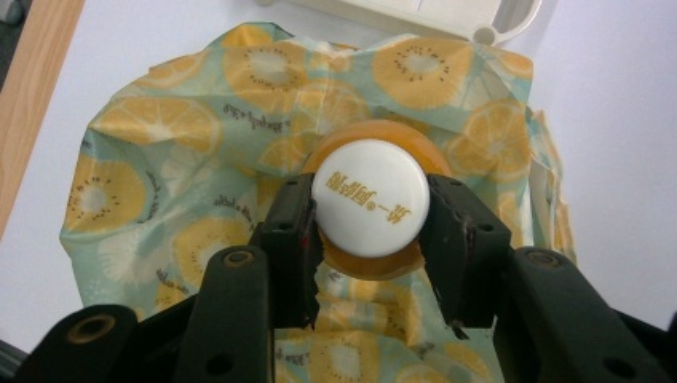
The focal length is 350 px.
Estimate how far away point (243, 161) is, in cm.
18.7
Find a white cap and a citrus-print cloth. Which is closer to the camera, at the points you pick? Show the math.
White cap: pixel (369, 184), depth ≈ 9.4 cm
Citrus-print cloth: pixel (200, 136), depth ≈ 16.8 cm
Comparison: 9.4 < 16.8
Closer: white cap
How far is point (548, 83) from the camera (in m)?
0.238
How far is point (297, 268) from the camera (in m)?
0.077
